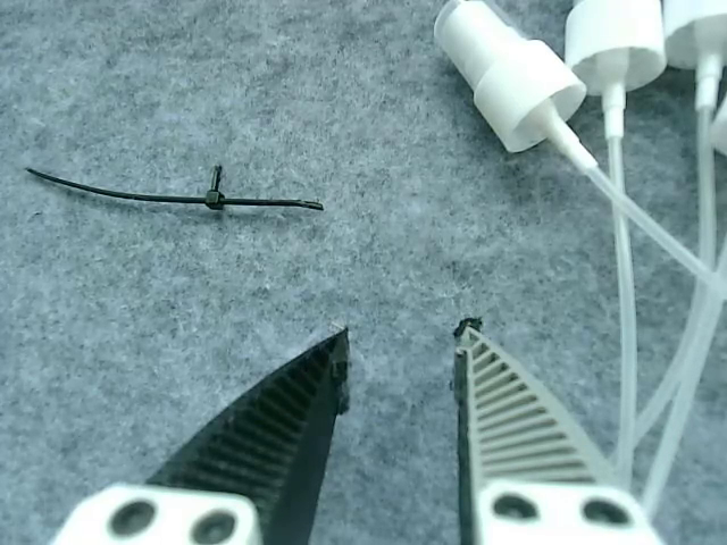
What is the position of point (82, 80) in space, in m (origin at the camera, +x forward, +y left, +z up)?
(0.181, 0.098, 0.067)

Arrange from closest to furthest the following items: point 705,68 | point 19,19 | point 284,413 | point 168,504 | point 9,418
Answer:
point 168,504 < point 284,413 < point 705,68 < point 9,418 < point 19,19

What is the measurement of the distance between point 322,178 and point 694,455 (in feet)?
0.39

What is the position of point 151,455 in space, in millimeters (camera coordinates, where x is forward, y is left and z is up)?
(150, 61, -54)

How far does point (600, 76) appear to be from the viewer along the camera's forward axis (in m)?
0.13

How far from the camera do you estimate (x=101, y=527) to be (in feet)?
0.23

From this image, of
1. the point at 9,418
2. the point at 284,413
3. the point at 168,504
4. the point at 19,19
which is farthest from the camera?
the point at 19,19

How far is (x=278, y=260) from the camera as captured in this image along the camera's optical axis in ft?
0.50

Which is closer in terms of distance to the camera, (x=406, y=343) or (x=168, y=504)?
(x=168, y=504)

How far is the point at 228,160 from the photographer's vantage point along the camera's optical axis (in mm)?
162

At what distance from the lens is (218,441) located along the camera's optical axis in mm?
94

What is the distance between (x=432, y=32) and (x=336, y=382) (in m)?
0.11

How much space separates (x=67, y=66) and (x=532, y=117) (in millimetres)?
162

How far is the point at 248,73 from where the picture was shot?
0.545ft

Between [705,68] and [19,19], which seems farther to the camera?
[19,19]

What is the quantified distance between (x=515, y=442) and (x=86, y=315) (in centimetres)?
13.6

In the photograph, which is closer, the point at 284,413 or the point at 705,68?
the point at 284,413

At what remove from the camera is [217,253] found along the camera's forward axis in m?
0.16

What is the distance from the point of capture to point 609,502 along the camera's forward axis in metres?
0.07

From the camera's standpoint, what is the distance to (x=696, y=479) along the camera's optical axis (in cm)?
11.9

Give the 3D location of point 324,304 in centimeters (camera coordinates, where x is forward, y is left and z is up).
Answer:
(14.7, 1.1, -1.0)

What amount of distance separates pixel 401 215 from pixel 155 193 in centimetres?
8.1

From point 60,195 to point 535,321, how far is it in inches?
6.18
